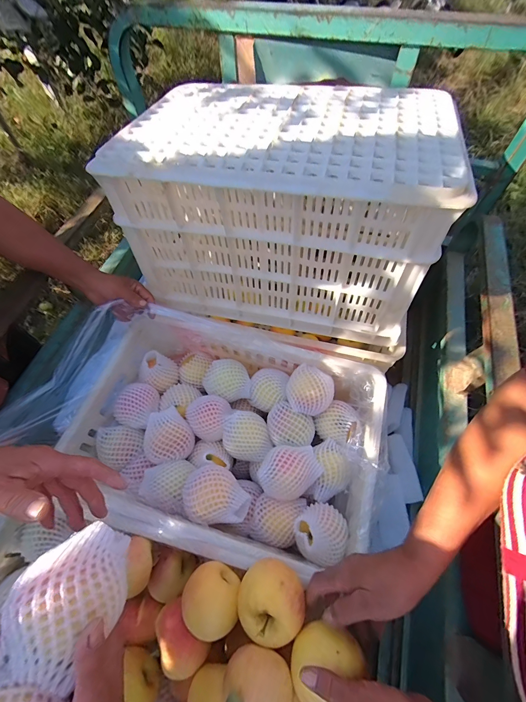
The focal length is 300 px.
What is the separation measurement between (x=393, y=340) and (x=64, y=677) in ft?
1.88

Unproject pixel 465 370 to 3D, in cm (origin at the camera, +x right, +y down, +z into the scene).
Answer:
(39.1, 3.8, 57.2)

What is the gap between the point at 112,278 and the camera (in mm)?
551

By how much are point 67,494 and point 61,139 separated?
2618mm

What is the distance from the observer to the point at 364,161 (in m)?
0.37

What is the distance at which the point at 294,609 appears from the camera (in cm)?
34.1

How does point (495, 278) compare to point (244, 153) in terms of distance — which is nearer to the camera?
point (244, 153)

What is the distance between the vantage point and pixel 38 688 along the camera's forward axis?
222 millimetres

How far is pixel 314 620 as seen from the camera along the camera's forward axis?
359 millimetres

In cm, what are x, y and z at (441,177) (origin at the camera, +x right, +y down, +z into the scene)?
(21.3, -20.7, 35.4)

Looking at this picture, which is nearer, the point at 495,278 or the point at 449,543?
the point at 449,543

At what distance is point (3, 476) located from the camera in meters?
0.27

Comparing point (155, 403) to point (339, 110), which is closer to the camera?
point (339, 110)

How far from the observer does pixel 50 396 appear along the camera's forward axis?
510 millimetres

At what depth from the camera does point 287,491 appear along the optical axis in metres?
0.50

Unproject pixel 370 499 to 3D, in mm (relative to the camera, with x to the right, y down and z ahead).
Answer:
(163, 224, 449)

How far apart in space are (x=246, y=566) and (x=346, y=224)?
49.0cm

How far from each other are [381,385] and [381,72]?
55.3 cm

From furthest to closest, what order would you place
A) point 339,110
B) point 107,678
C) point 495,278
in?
point 495,278 > point 339,110 > point 107,678

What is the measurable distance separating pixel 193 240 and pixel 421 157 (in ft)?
1.13

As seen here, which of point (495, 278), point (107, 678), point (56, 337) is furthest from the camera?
point (56, 337)

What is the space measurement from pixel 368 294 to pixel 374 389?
0.17 metres

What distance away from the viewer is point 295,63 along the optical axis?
21.76 inches
